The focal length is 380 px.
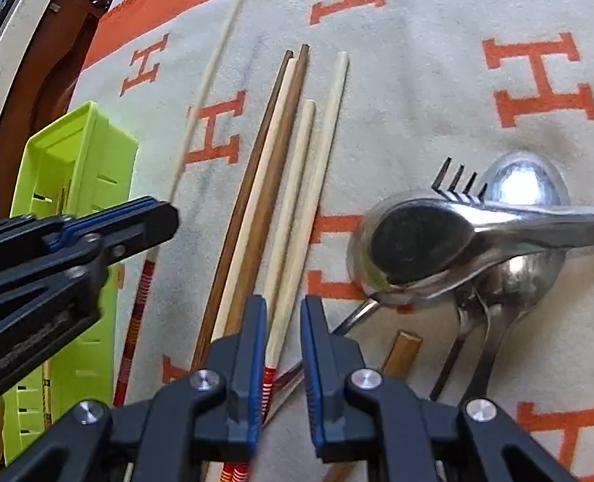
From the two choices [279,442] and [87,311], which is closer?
[87,311]

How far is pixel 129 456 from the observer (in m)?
0.06

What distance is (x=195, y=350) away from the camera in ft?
0.59

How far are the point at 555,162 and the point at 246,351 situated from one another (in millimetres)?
128

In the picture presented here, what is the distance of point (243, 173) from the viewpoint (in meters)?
0.19

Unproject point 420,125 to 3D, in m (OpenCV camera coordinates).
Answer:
(0.052, -0.047, 0.148)

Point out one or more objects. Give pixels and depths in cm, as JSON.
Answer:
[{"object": "spoons", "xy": [435, 243], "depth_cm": 11.6}]

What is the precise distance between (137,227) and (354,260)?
0.305 feet

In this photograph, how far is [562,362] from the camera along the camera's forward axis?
10.6 cm

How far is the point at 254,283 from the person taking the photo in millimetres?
174

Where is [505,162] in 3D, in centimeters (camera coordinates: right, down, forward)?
(8.1, -2.8, 12.8)

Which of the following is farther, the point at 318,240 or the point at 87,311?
the point at 318,240

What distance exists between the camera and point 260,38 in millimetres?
202

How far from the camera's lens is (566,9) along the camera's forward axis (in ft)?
0.38

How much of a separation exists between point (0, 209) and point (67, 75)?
19.3cm

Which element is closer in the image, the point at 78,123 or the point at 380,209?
the point at 380,209

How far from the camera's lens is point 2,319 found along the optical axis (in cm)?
8.7

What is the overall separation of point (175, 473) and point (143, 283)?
17.5 centimetres
